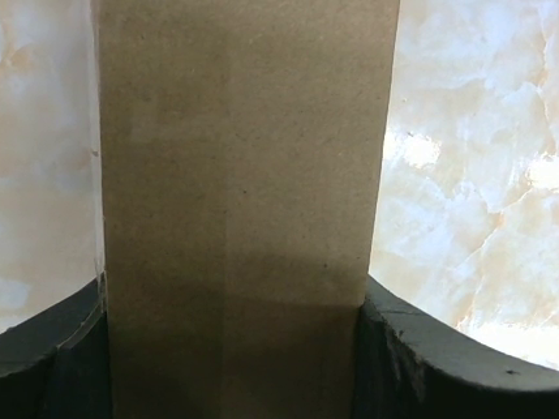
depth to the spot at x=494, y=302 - 8.7 in
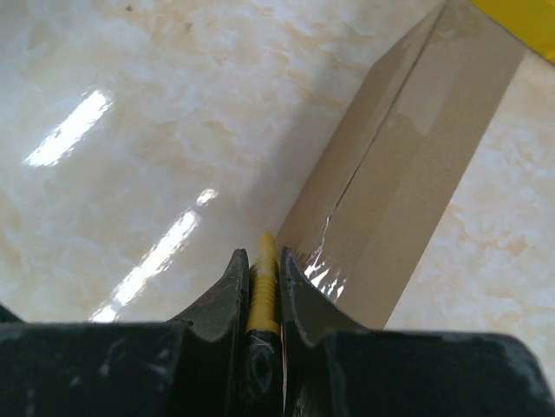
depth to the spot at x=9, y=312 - 8.5 in
